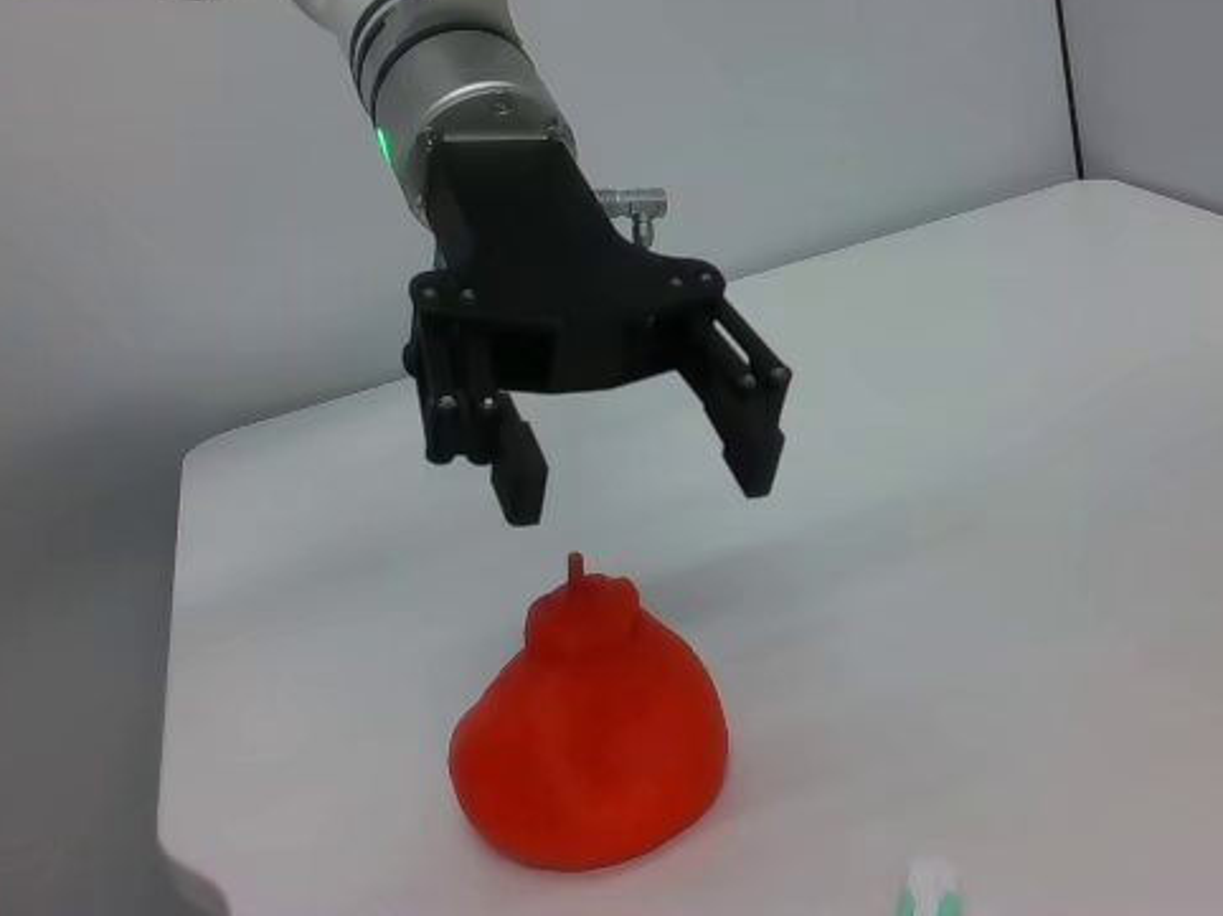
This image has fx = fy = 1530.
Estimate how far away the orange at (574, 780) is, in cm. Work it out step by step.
Actual size ≈ 7.9 cm
Edge pixels: (524, 863), (668, 630)
Size in pixels = sqrt((668 - 524)^2 + (863 - 630)^2) = 274 px
Distance from the camera = focal length * actual size / size in pixels = 1530 * 7.9 / 274 = 44.1 cm
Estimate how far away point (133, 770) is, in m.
0.928
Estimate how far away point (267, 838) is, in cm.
50.9
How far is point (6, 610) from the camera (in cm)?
87.7
